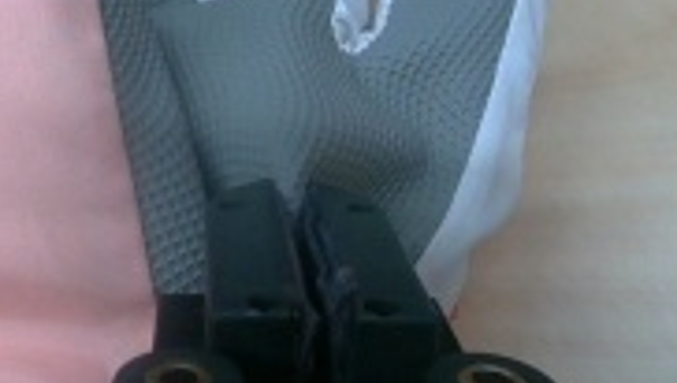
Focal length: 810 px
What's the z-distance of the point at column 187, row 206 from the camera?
Around 0.11 m.

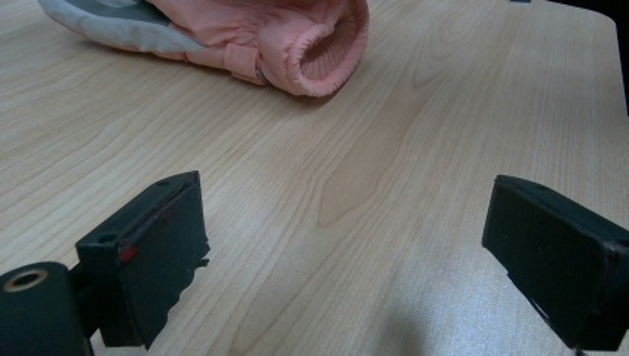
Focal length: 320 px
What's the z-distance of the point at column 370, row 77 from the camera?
Around 0.22 m.

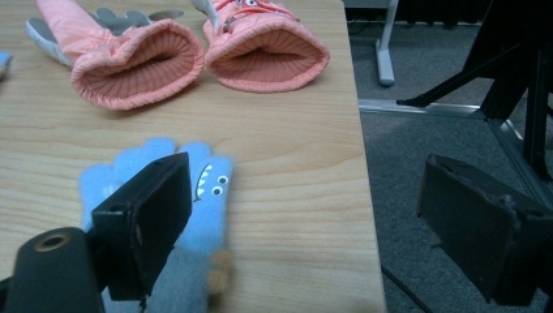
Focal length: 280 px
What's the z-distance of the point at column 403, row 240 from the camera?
Around 0.79 m.

